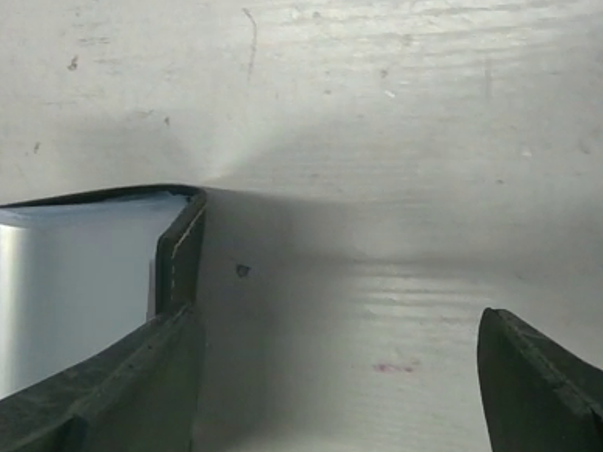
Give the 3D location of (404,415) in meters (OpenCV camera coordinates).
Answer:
(0.032, 0.058, 0.205)

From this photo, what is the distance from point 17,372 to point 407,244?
0.360ft

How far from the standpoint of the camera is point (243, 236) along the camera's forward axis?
21.4 cm

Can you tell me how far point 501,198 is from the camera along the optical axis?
0.18 meters

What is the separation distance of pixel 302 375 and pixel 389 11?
0.11 metres

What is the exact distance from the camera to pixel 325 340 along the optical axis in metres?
0.21

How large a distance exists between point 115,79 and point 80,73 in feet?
0.05

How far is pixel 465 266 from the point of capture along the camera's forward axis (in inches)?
7.35

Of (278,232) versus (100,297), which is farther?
(278,232)

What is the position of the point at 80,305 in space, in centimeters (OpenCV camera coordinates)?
(-5.7, 2.1, 18.0)

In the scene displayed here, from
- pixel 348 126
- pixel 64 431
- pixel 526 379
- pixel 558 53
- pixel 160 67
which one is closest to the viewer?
pixel 64 431

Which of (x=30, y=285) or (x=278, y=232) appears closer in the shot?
(x=30, y=285)

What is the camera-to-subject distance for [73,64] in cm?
22.4

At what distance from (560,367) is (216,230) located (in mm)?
135

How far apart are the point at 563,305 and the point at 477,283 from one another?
0.02 metres

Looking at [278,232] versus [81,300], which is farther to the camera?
[278,232]

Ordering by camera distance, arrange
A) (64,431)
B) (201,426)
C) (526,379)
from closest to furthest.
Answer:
(64,431), (526,379), (201,426)

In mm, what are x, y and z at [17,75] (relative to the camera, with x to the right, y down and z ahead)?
(-95, -51, 235)

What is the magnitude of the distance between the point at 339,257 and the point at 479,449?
72 mm

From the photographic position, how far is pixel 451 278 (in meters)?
0.19

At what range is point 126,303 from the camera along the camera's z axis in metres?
0.18

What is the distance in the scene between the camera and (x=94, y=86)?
22.3 cm

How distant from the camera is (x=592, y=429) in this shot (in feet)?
0.26
